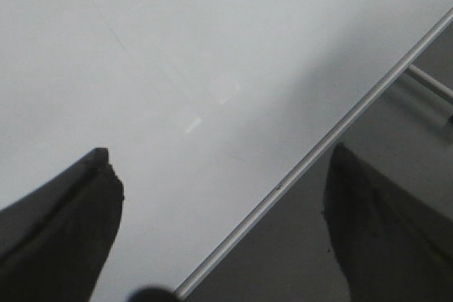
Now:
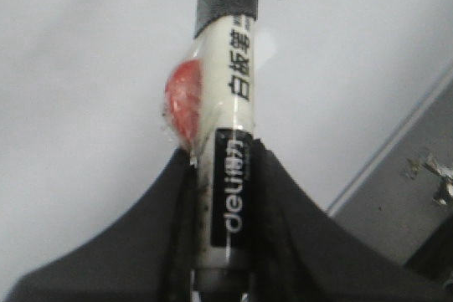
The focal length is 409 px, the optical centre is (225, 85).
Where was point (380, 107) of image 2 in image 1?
[330, 94]
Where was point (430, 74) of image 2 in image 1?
[371, 74]
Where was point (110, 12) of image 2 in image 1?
out of view
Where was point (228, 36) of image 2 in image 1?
out of view
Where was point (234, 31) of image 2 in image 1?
out of view
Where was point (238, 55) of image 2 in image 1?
out of view
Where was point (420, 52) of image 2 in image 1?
[363, 51]
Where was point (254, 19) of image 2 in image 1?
out of view
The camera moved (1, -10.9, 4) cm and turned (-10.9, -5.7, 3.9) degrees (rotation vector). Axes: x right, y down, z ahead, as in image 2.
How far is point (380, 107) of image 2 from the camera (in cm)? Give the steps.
Match in image 1: (330, 94)
Lens distortion: small
With the camera's turn undone = (330, 94) rotated by (10.9, 5.7, -3.9) degrees = (374, 6)
Parallax in y = 6 - 107 = -101 px
Pixels from centre = 6 - 85 = -79 px
Depth = (focal length * move down - pixels from centre * move ahead) / parallax = (409 * (-10.9) - (-79) * 4) / (-101) = (-4458.1 - (-316)) / (-101) = -4142.1 / (-101) = 41.0 cm
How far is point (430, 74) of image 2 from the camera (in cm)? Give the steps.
Match in image 1: (371, 74)
Lens distortion: small
With the camera's turn undone = (371, 74) rotated by (10.9, 5.7, -3.9) degrees = (420, -20)
Parallax in y = -20 - 74 = -94 px
Pixels from centre = -20 - 85 = -105 px
Depth = (focal length * move down - pixels from centre * move ahead) / parallax = (409 * (-10.9) - (-105) * 4) / (-94) = (-4458.1 - (-420)) / (-94) = -4038.1 / (-94) = 43.0 cm
